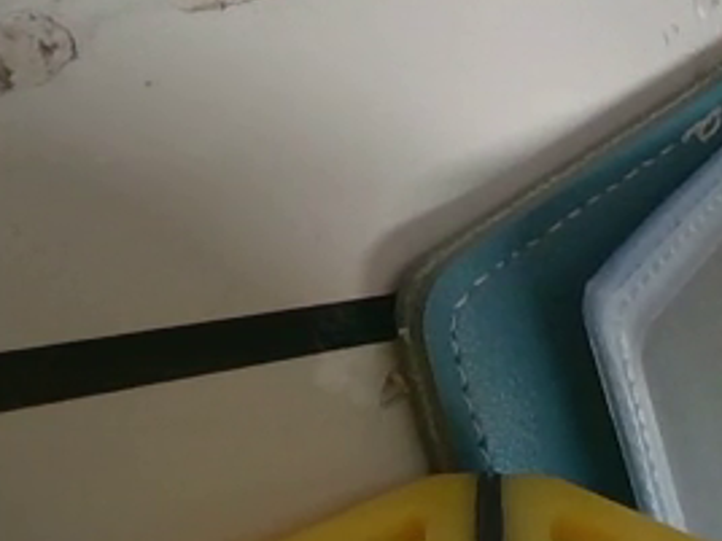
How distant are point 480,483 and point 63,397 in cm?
3.4

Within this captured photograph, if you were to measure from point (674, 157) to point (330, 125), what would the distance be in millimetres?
39

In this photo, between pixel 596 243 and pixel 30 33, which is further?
pixel 596 243

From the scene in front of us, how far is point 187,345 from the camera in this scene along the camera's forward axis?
8.1 cm

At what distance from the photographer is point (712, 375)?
0.104 metres

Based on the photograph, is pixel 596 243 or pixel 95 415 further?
pixel 596 243

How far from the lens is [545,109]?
100mm

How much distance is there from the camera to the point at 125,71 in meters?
0.075

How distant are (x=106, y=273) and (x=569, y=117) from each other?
4.9cm

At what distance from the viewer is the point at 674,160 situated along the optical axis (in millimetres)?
105

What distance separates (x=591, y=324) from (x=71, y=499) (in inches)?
1.72

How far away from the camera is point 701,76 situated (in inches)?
4.52

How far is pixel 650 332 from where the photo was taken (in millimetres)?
96

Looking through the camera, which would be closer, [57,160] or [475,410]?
[57,160]

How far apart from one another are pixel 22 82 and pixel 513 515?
0.047 m

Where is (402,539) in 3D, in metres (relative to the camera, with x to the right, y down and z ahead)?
(0.003, 0.020, 0.083)

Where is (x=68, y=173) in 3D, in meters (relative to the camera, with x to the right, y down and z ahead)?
(-0.019, -0.007, 0.073)

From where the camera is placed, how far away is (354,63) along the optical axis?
0.086m

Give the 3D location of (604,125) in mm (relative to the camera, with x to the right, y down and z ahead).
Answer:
(25, -15, 106)

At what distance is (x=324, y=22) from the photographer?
3.30 inches

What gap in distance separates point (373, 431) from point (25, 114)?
40 millimetres
